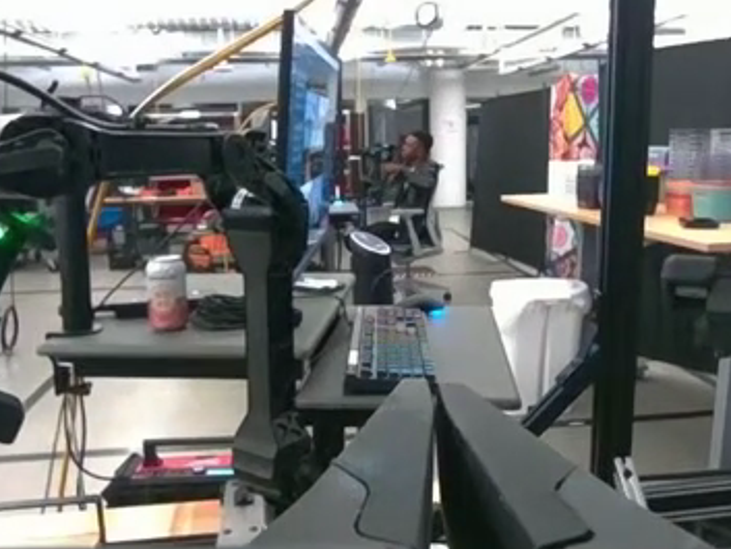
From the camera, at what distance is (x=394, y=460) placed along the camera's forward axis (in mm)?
75

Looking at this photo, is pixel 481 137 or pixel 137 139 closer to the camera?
pixel 137 139

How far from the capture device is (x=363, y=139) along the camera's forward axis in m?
4.981

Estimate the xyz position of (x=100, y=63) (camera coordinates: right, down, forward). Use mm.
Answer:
(-1914, -1524, 4891)

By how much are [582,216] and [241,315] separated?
1914mm

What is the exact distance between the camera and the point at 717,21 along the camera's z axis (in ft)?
12.356

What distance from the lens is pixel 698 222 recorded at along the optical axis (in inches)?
89.34

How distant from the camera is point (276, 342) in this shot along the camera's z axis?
2.219ft

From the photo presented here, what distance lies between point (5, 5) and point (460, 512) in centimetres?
553.0

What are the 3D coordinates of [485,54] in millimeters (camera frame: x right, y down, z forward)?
(879, -1598, 4921)

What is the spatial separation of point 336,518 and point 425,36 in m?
5.148

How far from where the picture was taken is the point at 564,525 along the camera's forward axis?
0.199 ft

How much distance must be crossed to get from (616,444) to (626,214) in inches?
9.95

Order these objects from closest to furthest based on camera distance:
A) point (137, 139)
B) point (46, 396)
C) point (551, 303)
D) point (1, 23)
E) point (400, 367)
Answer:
1. point (137, 139)
2. point (400, 367)
3. point (551, 303)
4. point (46, 396)
5. point (1, 23)

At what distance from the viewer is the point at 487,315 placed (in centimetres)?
150.7

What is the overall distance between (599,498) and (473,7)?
5.203 metres

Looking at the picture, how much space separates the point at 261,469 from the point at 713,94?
123.67 inches

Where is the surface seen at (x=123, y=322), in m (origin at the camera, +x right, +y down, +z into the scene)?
(-0.431, 0.086, 1.196)

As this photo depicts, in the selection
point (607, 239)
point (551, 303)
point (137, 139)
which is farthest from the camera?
point (551, 303)

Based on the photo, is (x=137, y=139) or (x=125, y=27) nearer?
(x=137, y=139)

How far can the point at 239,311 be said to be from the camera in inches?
46.57

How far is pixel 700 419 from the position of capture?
9.447ft

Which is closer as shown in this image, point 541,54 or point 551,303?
point 551,303
